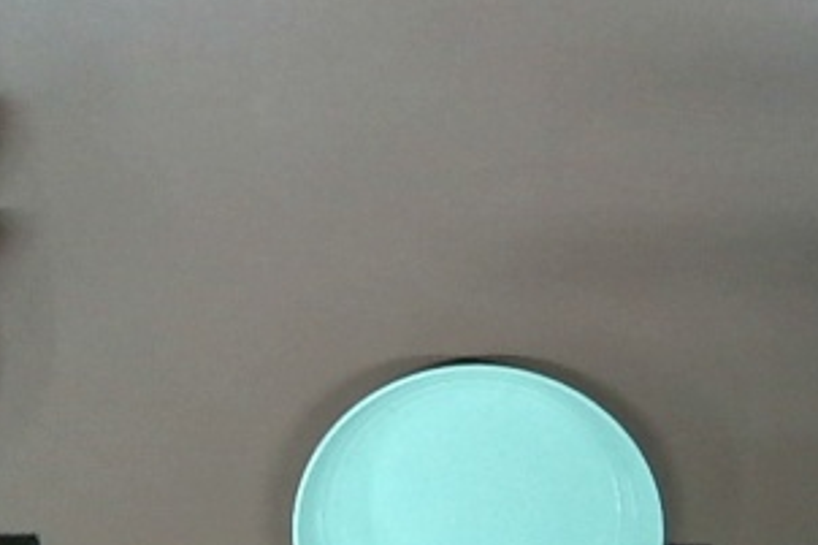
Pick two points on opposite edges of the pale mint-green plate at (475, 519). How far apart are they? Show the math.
Physical size ~ 19.9 cm
Opposite edges: (293, 531), (662, 531)
Size in pixels = 662 - 293 = 369 px
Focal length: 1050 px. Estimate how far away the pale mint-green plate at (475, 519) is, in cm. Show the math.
Distance from the camera = focal length * physical size / size in pixels = 1050 * 19.9 / 369 = 56.6 cm
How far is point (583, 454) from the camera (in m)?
0.572
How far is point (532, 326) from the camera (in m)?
0.563
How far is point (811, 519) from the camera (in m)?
0.584
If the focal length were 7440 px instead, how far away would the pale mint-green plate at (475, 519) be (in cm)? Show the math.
Distance from the camera = focal length * physical size / size in pixels = 7440 * 19.9 / 369 = 401.2 cm
